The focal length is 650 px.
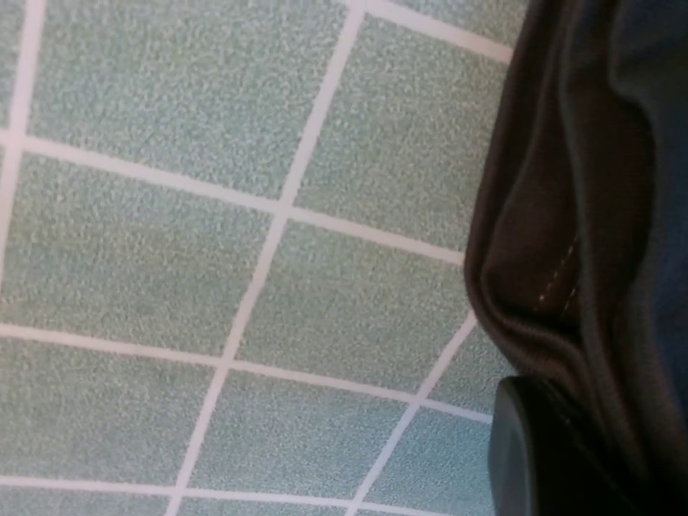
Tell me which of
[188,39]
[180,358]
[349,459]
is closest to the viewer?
[188,39]

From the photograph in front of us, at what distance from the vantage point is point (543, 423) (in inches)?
3.94

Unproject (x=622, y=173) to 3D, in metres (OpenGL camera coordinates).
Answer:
(0.046, 0.014, -0.111)

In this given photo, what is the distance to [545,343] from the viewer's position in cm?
11.7

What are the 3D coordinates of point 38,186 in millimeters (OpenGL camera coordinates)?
(-53, 12, -109)

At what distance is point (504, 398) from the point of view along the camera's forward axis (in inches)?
4.71

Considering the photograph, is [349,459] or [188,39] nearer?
[188,39]

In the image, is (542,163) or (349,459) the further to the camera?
(349,459)

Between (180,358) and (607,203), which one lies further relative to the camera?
(180,358)

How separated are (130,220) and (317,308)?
43mm

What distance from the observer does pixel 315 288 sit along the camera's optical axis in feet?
0.441

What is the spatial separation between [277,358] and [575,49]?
0.083 metres

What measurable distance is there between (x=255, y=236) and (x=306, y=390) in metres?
0.042

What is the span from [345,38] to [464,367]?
3.26 inches

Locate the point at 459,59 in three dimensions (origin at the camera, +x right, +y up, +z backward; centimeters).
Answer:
(2.1, 3.6, -11.9)

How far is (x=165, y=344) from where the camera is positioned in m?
0.131

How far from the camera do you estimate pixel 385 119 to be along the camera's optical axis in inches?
4.76

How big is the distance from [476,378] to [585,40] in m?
0.082

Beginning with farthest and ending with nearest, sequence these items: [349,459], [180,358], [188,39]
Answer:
1. [349,459]
2. [180,358]
3. [188,39]

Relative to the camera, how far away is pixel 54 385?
129 mm

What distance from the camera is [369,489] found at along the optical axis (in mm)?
168

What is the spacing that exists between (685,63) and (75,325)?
118 mm

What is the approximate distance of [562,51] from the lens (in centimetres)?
11.0
